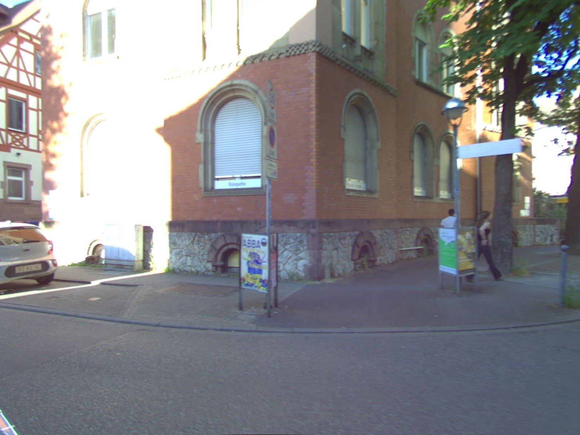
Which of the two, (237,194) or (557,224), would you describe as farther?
(557,224)

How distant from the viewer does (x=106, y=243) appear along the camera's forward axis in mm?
9789

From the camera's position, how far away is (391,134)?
11.3 m

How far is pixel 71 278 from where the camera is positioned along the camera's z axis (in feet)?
28.8

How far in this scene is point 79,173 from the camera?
10.9 meters

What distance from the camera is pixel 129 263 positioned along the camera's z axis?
9.54 metres

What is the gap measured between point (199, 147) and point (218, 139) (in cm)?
55

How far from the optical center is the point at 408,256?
40.1 feet

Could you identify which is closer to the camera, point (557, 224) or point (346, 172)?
point (346, 172)

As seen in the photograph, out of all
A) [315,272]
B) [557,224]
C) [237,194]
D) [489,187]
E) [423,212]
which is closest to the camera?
[315,272]

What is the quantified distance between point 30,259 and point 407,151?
36.9ft

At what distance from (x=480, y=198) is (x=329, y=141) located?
34.0 feet

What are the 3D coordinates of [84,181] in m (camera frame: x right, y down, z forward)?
(-6.50, -1.10, 11.03)

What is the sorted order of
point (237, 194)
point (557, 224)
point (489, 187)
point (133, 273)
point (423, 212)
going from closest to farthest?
point (237, 194) → point (133, 273) → point (423, 212) → point (489, 187) → point (557, 224)

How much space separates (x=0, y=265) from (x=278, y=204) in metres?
5.95

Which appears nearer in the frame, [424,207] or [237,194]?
[237,194]

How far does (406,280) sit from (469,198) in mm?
8708

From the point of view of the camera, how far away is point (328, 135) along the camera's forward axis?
8549mm

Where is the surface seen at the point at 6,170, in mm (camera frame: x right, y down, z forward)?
(-15652, -2532, 18946)

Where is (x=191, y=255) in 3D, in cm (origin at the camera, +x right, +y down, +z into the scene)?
(-256, 95, 922)

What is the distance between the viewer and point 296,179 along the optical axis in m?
8.38

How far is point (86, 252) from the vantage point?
10.7m

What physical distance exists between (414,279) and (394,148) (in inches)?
173
